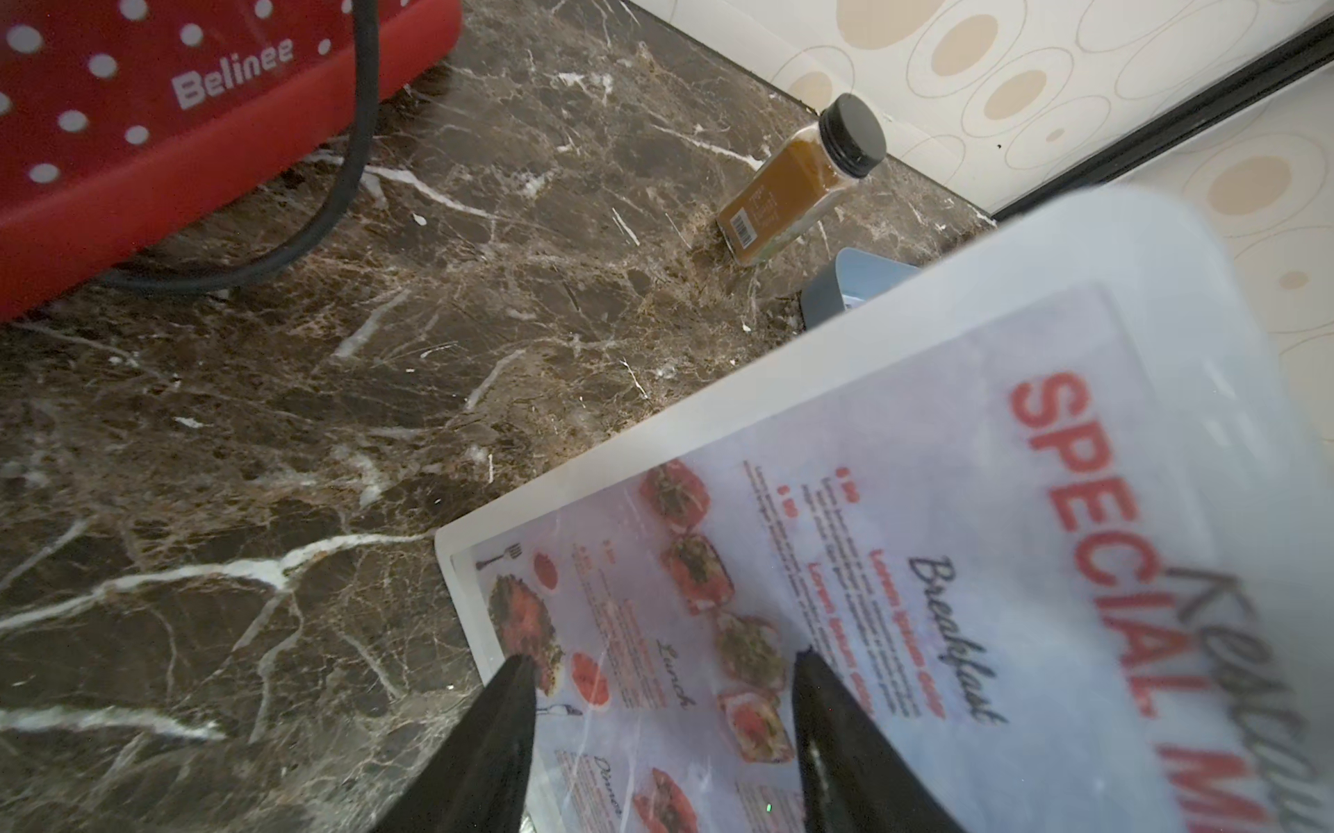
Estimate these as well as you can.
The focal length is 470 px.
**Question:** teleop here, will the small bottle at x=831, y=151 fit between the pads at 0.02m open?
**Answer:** no

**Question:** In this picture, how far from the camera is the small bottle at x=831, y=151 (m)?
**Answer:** 0.264m

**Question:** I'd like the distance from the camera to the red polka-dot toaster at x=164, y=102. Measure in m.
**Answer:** 0.141m

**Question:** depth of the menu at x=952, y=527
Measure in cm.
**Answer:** 7.8cm

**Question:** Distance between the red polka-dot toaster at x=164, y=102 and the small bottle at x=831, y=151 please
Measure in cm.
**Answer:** 28.1cm

